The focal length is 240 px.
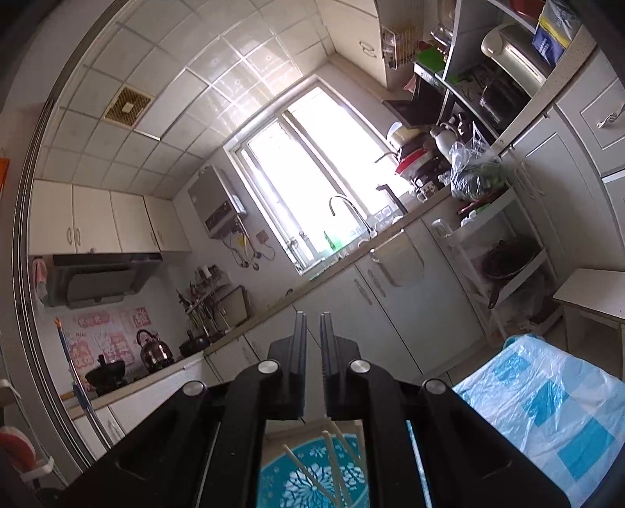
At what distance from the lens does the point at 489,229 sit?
2.770 feet

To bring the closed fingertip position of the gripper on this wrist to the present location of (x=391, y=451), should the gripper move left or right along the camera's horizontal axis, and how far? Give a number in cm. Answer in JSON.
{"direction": "right", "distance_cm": 1.8}

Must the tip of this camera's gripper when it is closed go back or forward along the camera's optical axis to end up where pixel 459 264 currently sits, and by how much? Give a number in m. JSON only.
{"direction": "forward", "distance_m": 0.711}

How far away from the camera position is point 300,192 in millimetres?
1819

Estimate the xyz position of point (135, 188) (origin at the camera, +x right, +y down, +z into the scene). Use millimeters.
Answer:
(-1581, -653, 1647)

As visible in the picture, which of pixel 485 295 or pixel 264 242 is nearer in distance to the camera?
pixel 485 295

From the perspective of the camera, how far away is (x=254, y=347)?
1252 millimetres

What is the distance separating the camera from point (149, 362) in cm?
121.4

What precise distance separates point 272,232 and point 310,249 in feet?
1.034

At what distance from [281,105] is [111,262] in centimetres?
187.0

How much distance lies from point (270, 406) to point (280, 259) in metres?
1.730

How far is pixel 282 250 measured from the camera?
5.827ft

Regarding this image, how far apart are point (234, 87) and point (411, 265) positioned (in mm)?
1758

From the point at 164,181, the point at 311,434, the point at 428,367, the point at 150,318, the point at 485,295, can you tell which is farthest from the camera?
the point at 164,181

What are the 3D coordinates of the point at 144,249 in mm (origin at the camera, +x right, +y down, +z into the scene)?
(-1292, -97, 1527)

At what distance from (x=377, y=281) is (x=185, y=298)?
5.496 ft

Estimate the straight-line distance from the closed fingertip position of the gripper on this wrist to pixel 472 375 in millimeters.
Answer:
380

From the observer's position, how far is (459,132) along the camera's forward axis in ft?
2.848

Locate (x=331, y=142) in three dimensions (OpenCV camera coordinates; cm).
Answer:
(15.3, -94.0, 173.1)

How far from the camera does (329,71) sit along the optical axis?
1601mm

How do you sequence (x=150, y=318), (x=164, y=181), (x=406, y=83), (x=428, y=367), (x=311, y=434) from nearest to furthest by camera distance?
(x=428, y=367) < (x=311, y=434) < (x=406, y=83) < (x=150, y=318) < (x=164, y=181)

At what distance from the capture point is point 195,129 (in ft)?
5.172

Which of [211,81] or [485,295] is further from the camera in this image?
[211,81]

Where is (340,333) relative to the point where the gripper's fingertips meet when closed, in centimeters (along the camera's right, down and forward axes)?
(13.3, 30.3, 98.3)

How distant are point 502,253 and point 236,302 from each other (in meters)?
1.771

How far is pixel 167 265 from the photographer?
193.0cm
